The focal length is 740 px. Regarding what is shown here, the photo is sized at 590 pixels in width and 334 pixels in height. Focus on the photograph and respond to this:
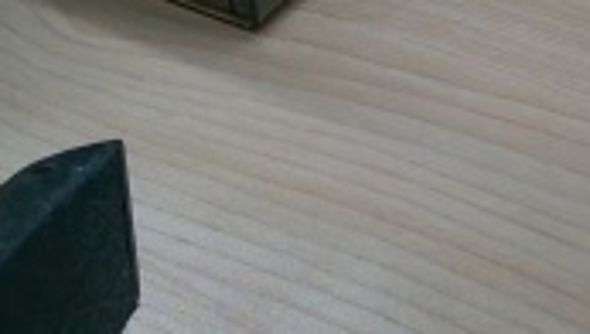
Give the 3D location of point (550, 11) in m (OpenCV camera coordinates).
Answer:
(0.071, -0.043, 0.195)

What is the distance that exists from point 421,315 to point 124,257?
0.213ft

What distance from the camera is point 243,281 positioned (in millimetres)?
147

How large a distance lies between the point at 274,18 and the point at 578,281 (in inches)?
4.29

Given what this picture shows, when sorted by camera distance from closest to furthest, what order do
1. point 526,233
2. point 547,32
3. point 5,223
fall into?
point 5,223 < point 526,233 < point 547,32

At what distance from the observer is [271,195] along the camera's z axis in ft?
0.528

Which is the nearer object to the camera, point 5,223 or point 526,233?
point 5,223

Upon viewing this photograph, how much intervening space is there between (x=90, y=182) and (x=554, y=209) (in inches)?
3.99

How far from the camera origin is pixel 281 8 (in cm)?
20.6

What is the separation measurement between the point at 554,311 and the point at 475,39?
8.3cm

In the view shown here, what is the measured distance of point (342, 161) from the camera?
165 millimetres

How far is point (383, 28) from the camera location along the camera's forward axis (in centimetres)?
19.7

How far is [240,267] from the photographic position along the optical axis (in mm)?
150

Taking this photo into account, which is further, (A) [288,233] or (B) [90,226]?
(A) [288,233]

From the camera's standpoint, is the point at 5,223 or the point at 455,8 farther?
the point at 455,8

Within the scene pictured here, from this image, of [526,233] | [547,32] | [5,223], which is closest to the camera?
[5,223]

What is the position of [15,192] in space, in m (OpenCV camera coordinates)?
(-0.028, 0.002, 0.080)

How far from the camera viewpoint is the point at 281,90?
0.184 metres

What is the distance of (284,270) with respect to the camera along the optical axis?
14.7cm

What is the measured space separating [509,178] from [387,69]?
0.046 meters

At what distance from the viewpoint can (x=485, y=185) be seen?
0.156 metres

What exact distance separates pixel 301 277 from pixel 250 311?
0.039 feet

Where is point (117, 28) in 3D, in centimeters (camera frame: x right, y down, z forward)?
(-4.7, -3.8, 20.7)
